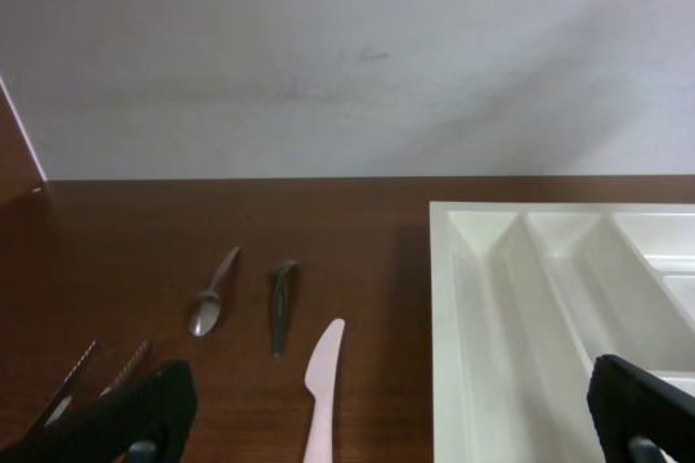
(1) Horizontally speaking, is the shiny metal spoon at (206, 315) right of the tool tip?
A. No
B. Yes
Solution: A
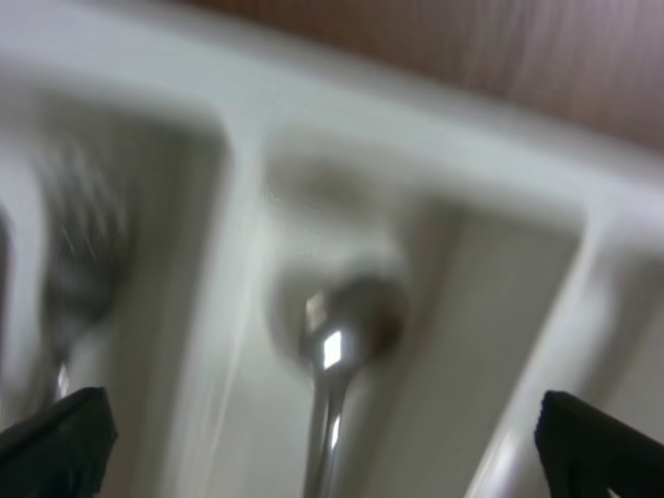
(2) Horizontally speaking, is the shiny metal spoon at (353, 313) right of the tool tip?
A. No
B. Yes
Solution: B
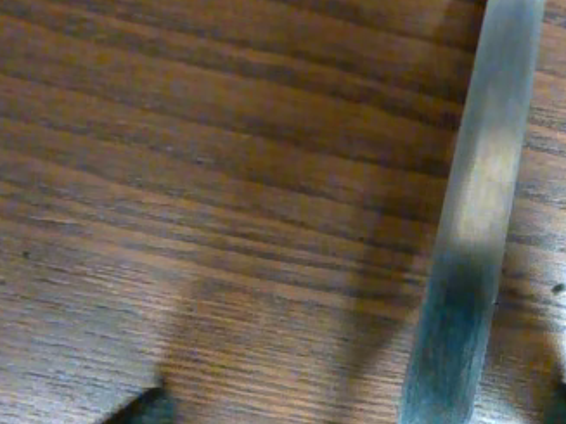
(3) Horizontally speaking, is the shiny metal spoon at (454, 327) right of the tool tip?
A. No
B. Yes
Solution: B
